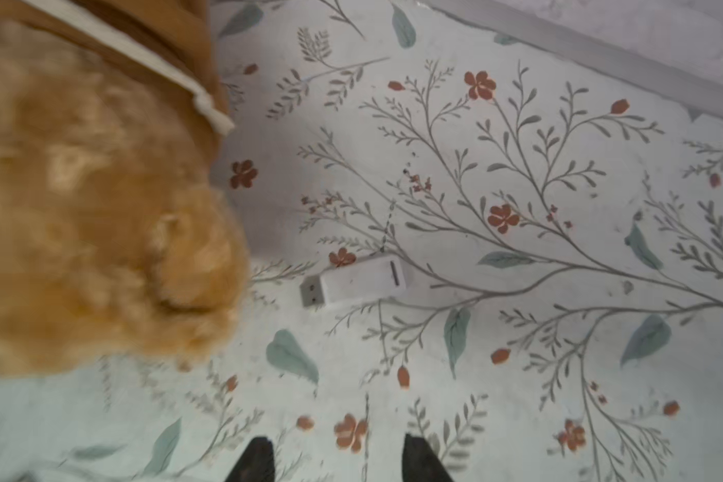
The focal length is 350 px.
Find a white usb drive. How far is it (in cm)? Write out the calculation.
Pixel: (352, 281)
Edges: (300, 289), (407, 273)
Apparent size = √((407 - 300)² + (289 - 273)²) = 108 px
True size ≈ 5.7 cm
Depth = focal length · true size / apparent size = 350 · 5.7 / 108 = 18.5 cm
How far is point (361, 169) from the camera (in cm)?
19.6
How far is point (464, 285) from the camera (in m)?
0.183
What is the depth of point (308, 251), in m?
0.189
